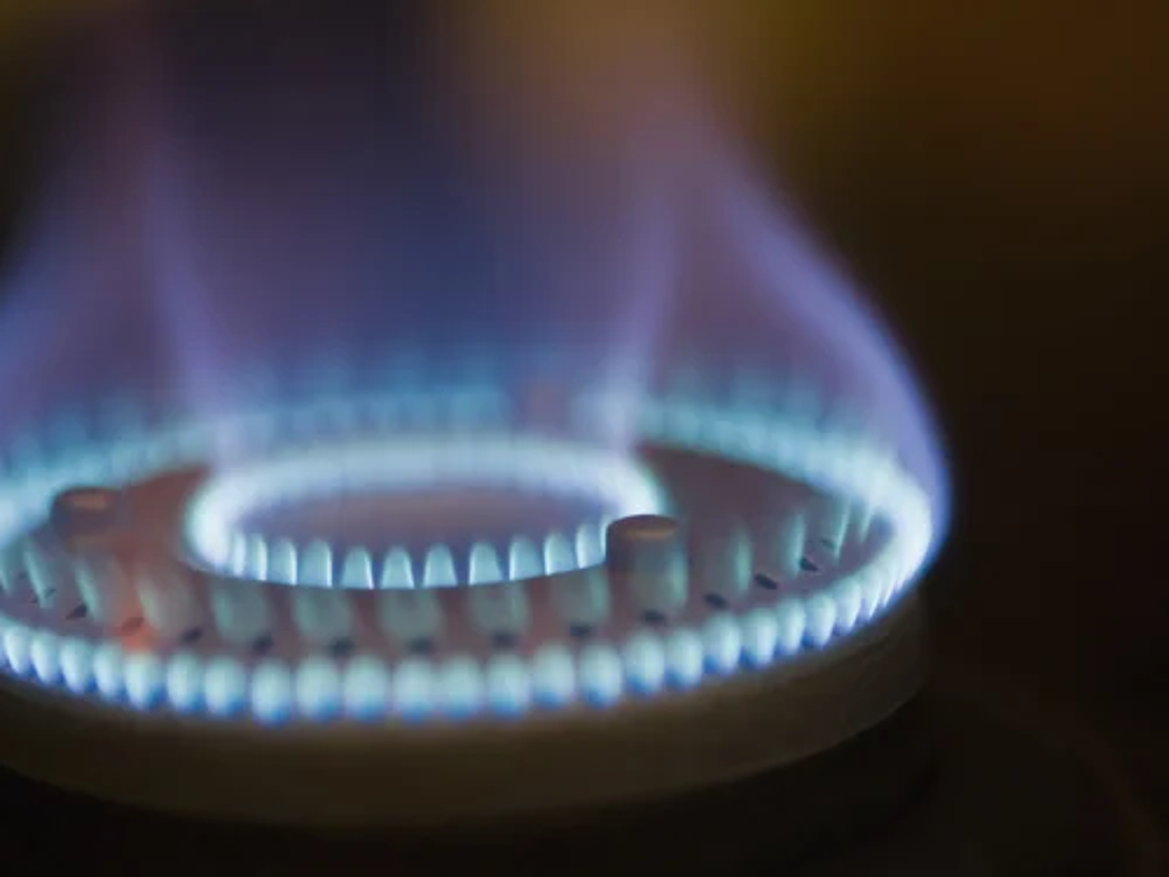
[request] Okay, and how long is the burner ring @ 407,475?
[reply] About 54 millimeters.
